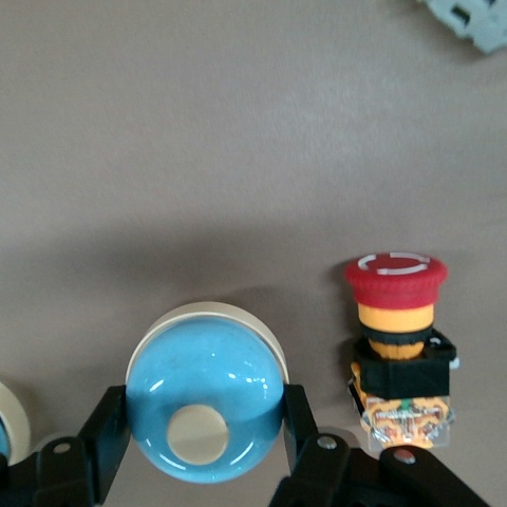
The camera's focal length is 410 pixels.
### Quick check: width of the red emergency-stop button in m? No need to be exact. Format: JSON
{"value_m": 0.03}

